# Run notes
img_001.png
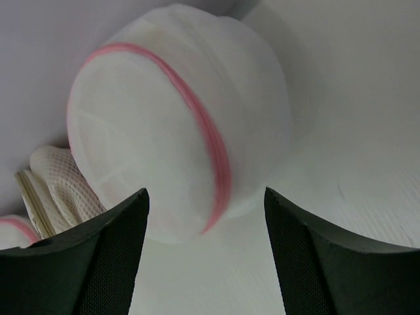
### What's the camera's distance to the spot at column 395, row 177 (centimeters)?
17.2 centimeters

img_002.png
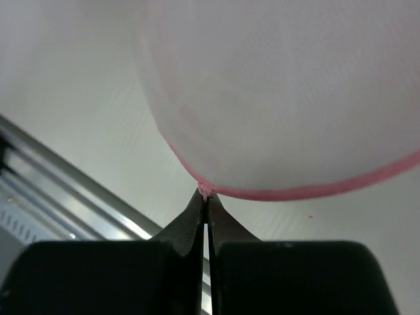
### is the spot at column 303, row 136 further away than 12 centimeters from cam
yes

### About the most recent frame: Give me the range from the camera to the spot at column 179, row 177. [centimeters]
23.6 centimeters

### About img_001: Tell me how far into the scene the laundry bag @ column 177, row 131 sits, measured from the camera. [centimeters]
15.8 centimeters

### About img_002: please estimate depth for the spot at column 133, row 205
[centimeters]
25.9 centimeters

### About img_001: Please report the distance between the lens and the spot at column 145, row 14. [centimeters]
18.0 centimeters

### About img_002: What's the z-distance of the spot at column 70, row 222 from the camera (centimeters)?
29.4 centimeters

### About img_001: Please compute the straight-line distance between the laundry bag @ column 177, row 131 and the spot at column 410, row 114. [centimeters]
15.2 centimeters

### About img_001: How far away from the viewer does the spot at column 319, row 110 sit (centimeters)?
19.5 centimeters

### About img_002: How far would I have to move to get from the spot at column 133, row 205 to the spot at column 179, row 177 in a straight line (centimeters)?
6.2 centimeters

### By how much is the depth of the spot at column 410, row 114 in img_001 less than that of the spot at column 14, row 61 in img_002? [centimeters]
10.4 centimeters

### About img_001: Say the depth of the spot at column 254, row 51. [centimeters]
17.5 centimeters

